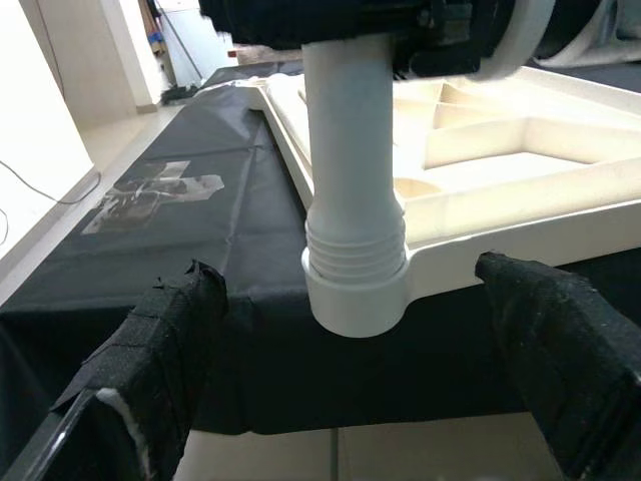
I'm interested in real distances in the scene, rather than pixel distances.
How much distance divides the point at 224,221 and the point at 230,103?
408 mm

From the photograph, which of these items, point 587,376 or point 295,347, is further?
point 295,347

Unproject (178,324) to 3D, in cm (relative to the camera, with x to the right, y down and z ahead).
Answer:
(-2.6, 1.5, 7.4)

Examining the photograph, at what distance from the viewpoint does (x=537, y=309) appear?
0.08 meters

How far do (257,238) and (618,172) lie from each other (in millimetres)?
242

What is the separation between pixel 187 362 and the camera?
0.08 metres

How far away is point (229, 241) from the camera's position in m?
0.31

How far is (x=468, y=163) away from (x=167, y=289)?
0.37 meters

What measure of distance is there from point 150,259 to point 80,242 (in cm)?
7.8

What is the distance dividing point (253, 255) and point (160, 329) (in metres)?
0.22

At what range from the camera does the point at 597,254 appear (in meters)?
0.23

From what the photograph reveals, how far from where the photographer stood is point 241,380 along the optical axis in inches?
10.35

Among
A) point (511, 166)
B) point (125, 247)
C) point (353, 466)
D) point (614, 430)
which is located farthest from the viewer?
point (353, 466)

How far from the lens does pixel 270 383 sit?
262 millimetres

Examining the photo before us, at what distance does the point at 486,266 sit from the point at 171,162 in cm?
43.5

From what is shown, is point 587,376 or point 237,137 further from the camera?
point 237,137

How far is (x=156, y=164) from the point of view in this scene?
468 millimetres

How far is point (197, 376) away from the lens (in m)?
0.08

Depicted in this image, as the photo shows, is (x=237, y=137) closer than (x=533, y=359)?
No

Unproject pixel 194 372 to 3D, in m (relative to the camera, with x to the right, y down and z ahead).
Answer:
(-0.025, 0.026, 0.081)

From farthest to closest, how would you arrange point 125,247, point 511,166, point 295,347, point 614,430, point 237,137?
point 237,137, point 511,166, point 125,247, point 295,347, point 614,430

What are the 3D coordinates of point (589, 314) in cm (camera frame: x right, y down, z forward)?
(4.5, 1.2, 6.8)

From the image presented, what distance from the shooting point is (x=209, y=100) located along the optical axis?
708mm
